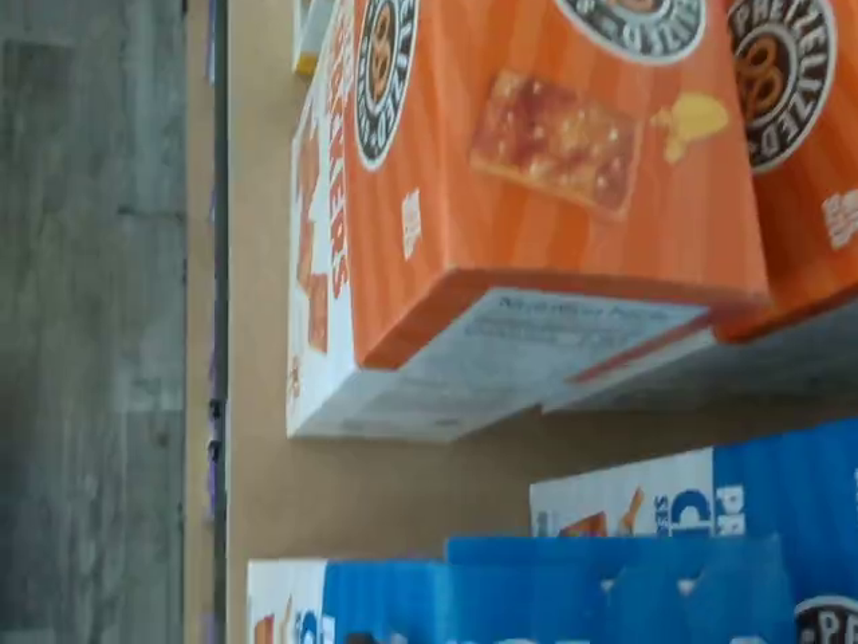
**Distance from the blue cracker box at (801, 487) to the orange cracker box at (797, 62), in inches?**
5

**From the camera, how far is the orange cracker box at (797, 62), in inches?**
9

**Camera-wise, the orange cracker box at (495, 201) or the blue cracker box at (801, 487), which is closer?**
orange cracker box

